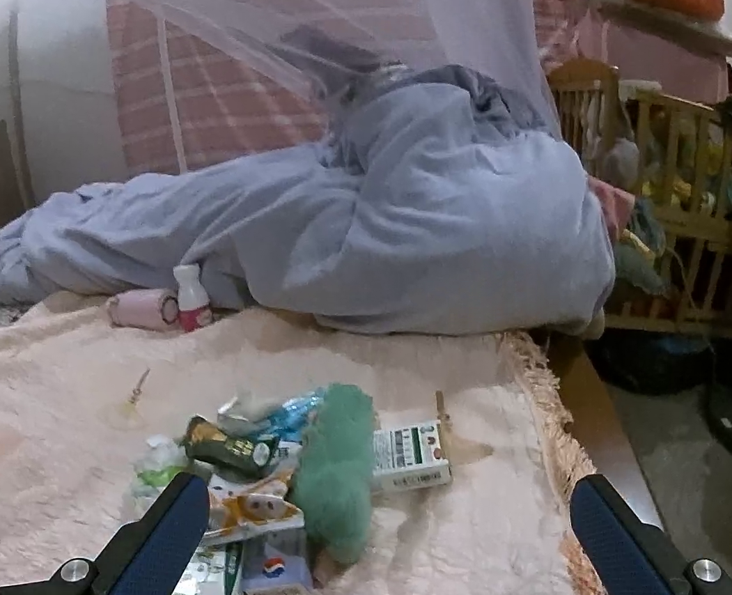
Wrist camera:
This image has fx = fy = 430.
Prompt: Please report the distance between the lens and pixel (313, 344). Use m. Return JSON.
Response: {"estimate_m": 0.544}

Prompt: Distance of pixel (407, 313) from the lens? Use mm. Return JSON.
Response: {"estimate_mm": 459}

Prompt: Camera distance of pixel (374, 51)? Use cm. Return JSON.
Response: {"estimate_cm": 59.7}

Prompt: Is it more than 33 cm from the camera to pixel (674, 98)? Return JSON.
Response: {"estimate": true}

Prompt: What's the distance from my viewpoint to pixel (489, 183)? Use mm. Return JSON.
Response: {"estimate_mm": 453}

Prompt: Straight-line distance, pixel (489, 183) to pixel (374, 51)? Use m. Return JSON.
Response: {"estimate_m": 0.321}

